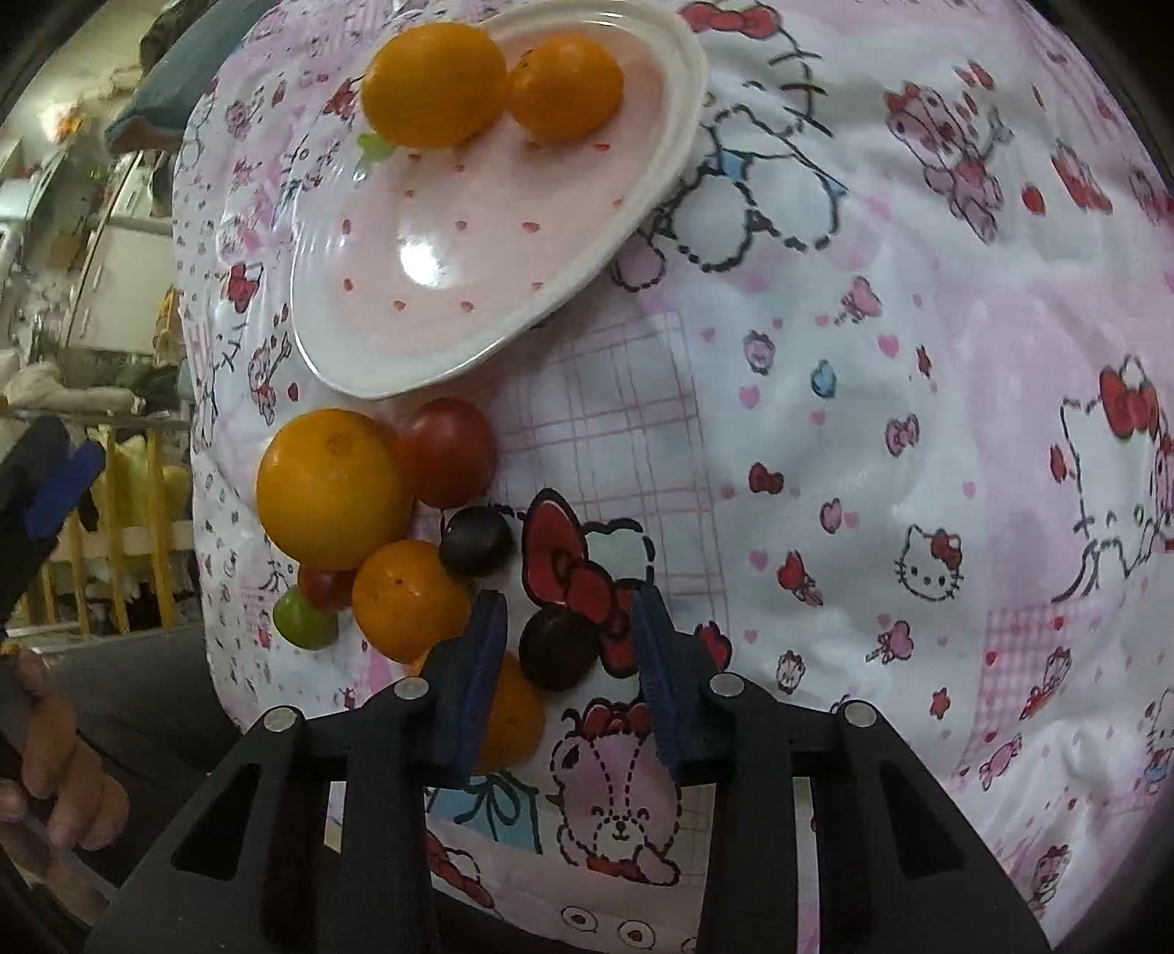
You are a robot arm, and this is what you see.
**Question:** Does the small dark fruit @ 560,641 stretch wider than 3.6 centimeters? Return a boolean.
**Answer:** False

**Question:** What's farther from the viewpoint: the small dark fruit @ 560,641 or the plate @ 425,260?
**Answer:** The plate.

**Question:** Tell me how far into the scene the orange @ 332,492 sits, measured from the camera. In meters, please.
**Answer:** Around 0.136 meters.

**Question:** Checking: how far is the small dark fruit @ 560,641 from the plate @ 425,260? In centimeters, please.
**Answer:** Around 15.4 centimeters.

